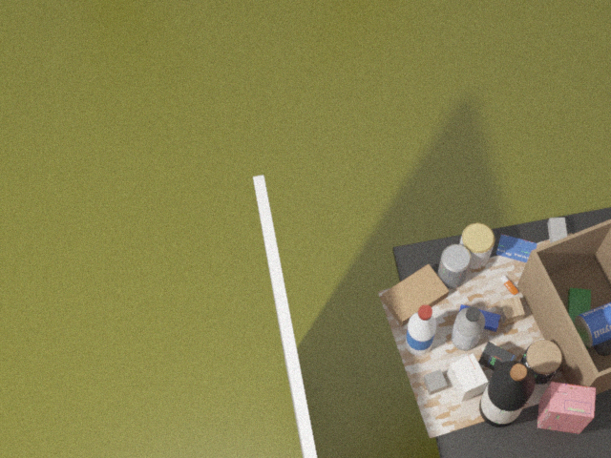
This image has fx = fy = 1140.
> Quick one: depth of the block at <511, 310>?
~256 centimeters.
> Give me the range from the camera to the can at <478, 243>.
~256 centimeters.
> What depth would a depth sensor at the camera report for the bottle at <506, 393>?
~228 centimeters.
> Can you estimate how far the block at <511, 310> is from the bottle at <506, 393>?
~32 centimeters.
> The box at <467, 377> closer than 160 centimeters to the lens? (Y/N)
N.
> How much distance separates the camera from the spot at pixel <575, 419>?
~239 centimeters.
